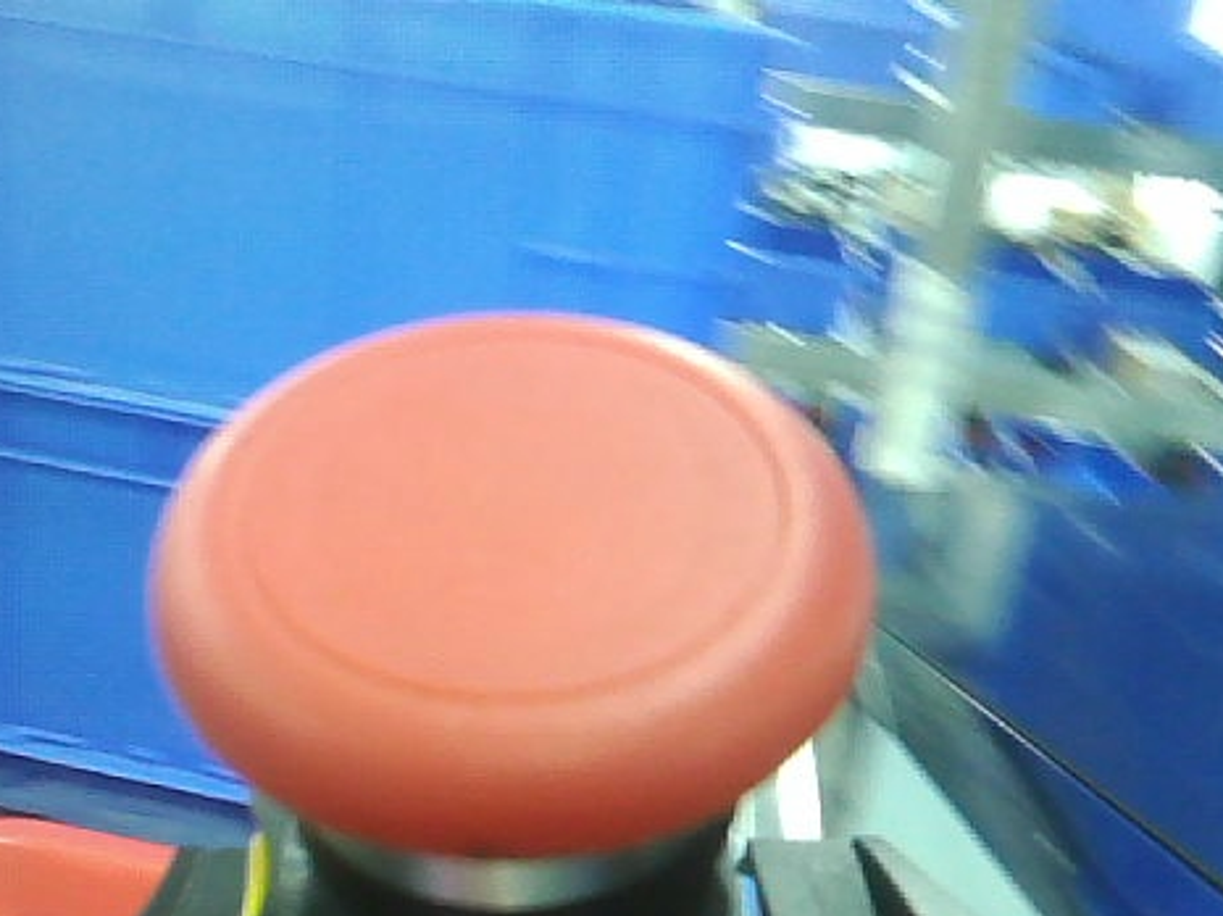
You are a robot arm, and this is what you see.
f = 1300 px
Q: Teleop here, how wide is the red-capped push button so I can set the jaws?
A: Approximately 0.044 m.
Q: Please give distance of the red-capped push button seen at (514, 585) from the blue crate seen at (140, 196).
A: Approximately 0.447 m.
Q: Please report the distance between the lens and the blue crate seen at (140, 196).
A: Approximately 0.476 m.
